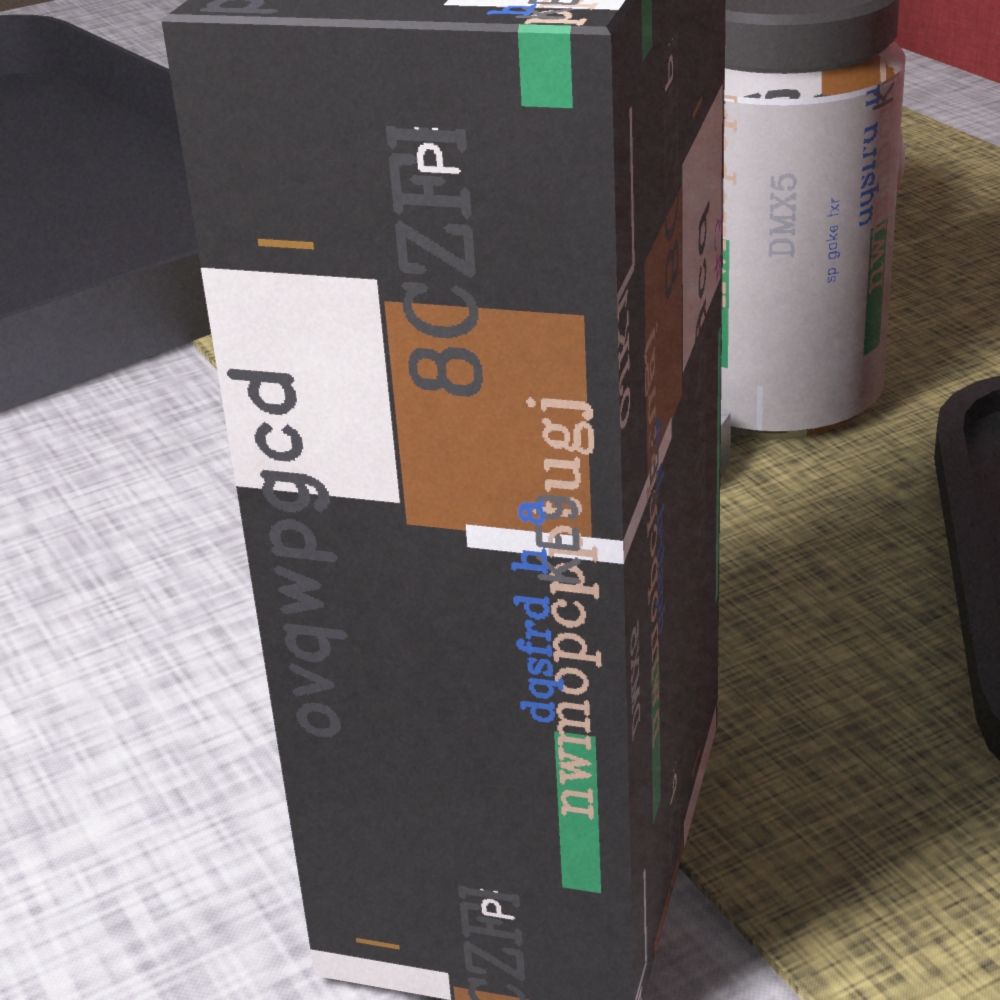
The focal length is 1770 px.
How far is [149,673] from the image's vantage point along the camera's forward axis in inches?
16.91

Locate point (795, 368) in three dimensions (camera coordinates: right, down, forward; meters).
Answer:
(0.081, -0.036, 0.483)

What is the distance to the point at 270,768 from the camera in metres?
0.397

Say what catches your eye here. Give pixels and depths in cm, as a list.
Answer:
- jar (808, 210): 45.9 cm

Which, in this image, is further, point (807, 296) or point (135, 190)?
point (135, 190)

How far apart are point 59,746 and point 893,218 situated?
0.258 m

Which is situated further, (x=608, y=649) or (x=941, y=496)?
(x=941, y=496)

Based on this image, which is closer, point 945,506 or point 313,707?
point 313,707

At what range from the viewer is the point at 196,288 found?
22.39 inches

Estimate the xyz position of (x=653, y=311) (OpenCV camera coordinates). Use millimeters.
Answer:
(24, -29, 272)

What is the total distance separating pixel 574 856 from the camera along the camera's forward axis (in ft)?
0.999

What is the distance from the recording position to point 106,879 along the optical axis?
0.370m

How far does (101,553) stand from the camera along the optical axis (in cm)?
47.6

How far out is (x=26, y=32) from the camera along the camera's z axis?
0.801m

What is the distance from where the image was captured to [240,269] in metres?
0.259

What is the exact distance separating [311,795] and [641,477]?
8.7cm

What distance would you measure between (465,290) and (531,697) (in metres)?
0.073

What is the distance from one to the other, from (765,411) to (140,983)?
0.778 ft
